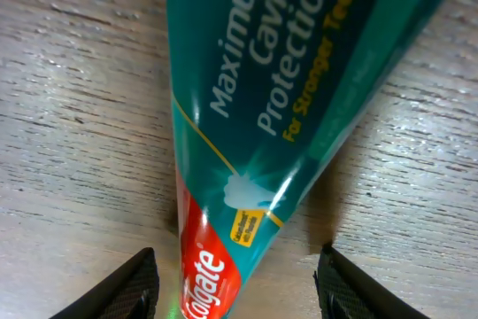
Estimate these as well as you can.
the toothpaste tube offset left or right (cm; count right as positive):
0.6
